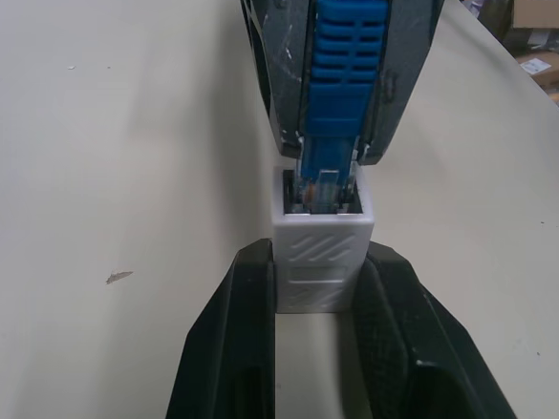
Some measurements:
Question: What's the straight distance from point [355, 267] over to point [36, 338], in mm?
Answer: 79 mm

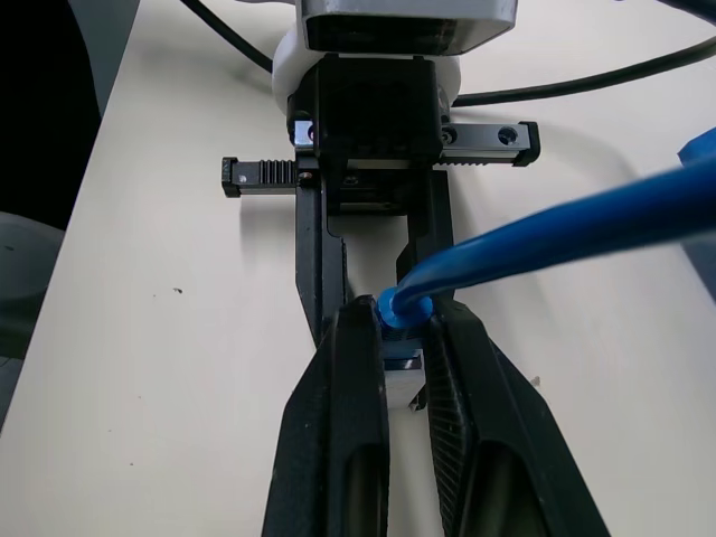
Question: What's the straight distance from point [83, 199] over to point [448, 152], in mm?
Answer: 141 mm

